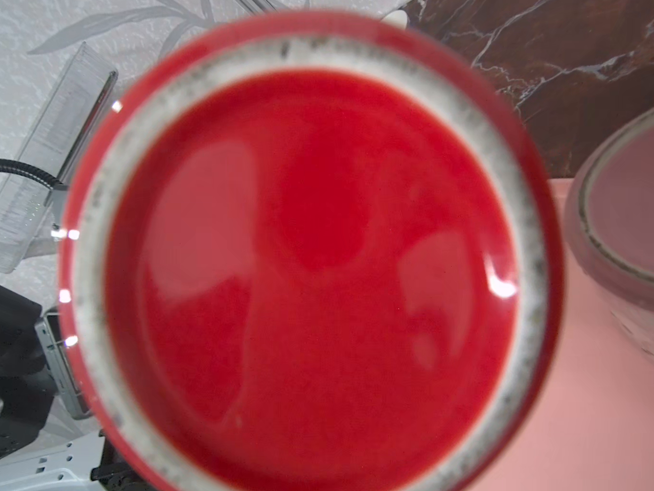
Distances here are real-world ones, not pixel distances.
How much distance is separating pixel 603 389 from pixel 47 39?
83.4 cm

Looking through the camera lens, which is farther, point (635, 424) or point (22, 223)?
point (22, 223)

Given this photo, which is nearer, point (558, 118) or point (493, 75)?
point (558, 118)

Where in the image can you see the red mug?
(307, 281)

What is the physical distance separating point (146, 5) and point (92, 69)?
0.675 feet

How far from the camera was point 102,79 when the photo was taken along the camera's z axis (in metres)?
0.507

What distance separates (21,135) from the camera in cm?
53.1

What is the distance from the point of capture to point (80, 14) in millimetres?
563

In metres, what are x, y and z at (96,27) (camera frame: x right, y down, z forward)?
(-0.417, -0.366, 0.577)

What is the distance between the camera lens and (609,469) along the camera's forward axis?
18.5 centimetres

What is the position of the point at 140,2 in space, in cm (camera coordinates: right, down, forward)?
(-35.4, -42.8, 61.3)

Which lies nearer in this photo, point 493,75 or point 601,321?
point 601,321

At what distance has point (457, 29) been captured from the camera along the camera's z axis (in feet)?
1.437

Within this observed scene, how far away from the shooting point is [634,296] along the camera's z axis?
0.395ft

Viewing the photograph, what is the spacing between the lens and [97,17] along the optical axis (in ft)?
1.893

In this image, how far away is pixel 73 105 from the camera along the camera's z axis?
0.498 metres

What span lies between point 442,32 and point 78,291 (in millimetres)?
532

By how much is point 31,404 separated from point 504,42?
564mm
